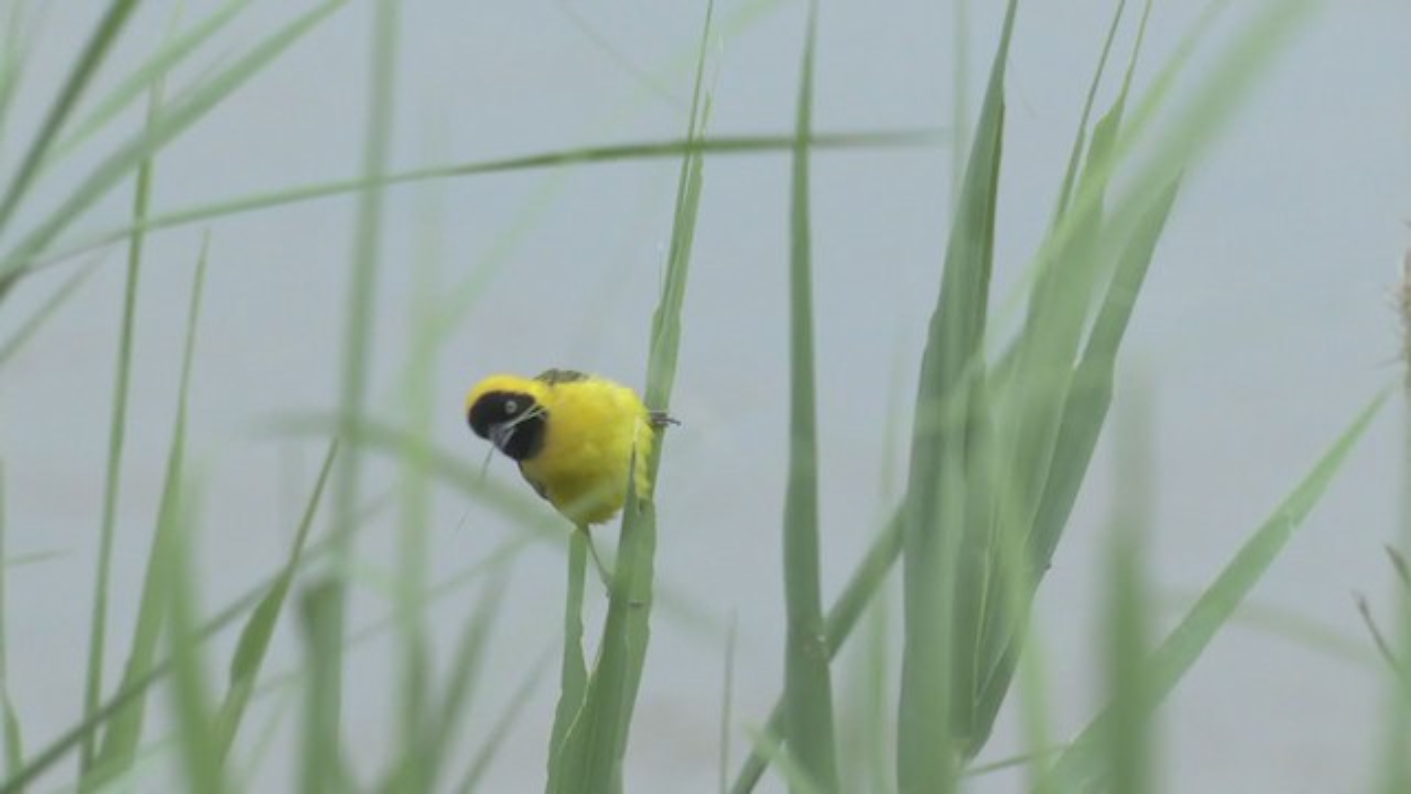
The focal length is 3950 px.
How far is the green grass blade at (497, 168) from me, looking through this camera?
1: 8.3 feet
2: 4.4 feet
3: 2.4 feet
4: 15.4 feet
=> 2: 4.4 feet
